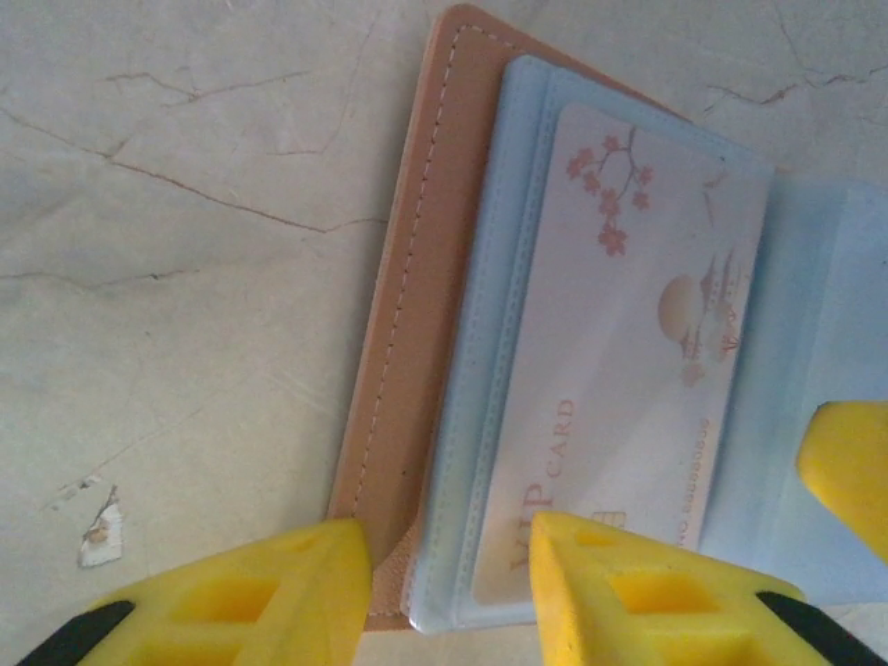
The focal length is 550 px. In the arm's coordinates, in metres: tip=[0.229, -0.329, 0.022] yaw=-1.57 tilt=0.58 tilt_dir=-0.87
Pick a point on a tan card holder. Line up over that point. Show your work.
Tan card holder: at (403, 373)
Going straight down, the gripper lands at: (440, 541)
Error right in the picture ≈ -0.006 m
Error up in the picture ≈ 0.030 m
Picture right, in the arm's axes = (cos(yaw), sin(yaw)) = (cos(-1.57), sin(-1.57)) = (0.001, -1.000)
Picture up, in the arm's axes = (-sin(yaw), cos(yaw)) = (1.000, 0.001)
Move = error right × picture right + error up × picture up = -0.006 × (0.001, -1.000) + 0.030 × (1.000, 0.001) = (0.030, 0.006) m
Goal = tip + move = (0.229, -0.329) + (0.030, 0.006) = (0.259, -0.323) m
Length of the move = √(0.030² + 0.006²) = 0.031 m
Lined up already (within 0.02 m)? 0.031 ≥ 0.02, so no
